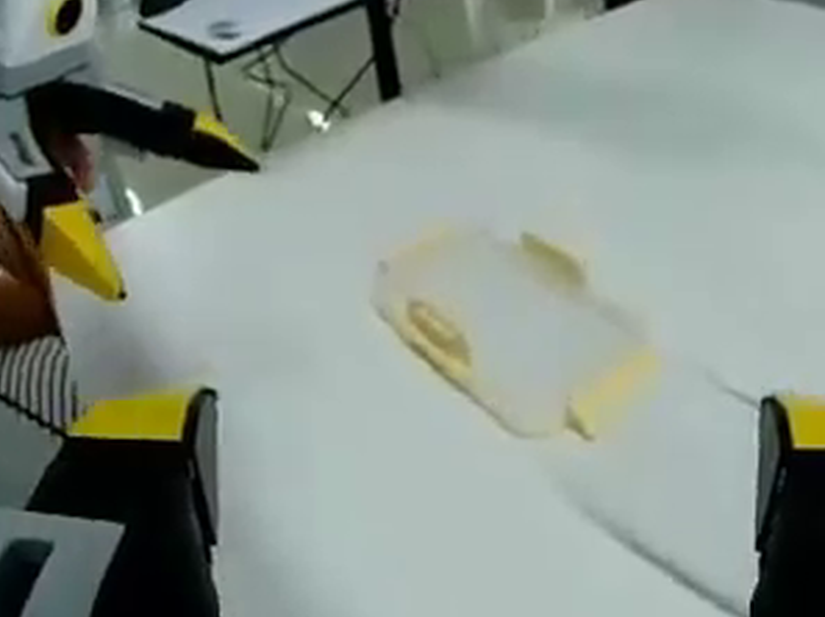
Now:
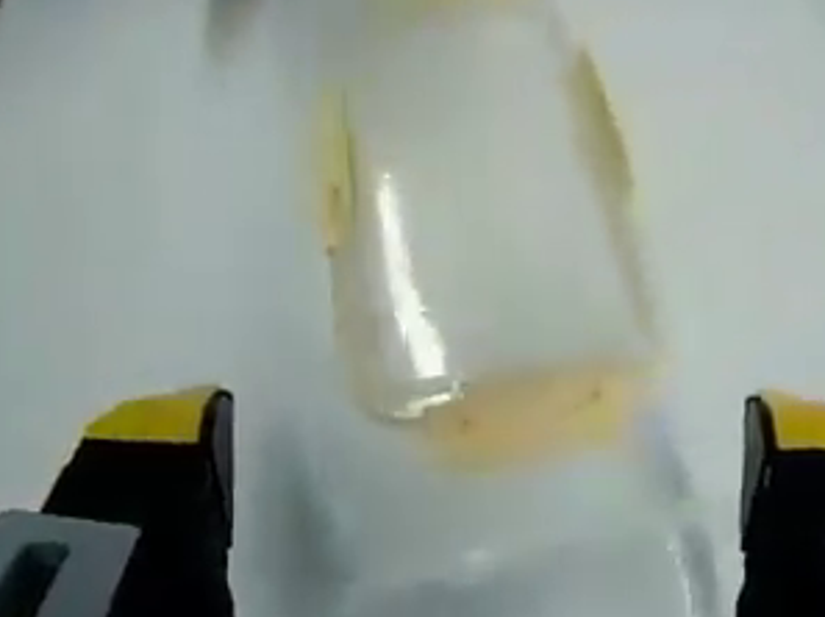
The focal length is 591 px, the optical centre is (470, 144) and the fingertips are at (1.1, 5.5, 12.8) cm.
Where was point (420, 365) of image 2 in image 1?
[535, 400]
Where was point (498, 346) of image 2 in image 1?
[569, 374]
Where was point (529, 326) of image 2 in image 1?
[579, 361]
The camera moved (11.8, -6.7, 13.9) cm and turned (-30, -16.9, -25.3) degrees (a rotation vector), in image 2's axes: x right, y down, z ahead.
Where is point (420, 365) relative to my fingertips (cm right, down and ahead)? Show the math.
Match in image 1: (535, 400)
Lens distortion: large, but it mostly cancels out here
Without the rotation = (535, 400) rotated by (30, 16.9, 25.3) degrees = (658, 129)
Parallax in x = 658 - 420 = 238 px
Pixels from centre = 658 - 470 = 188 px
Depth = (focal length * move right - pixels from centre * move ahead) / parallax = (591 * 11.8 - 188 * 13.9) / 238 = (6973.8 - 2613.2) / 238 = 4360.6 / 238 = 18.3 cm
Right of the camera ~ -1.6 cm
Down from the camera ~ 7.2 cm
Offset = (right, down, depth) - fingertips = (-1.6, 7.2, 18.3) - (1.1, 5.5, 12.8) = (-2.7, 1.7, 5.5) cm
Between the fingers? no
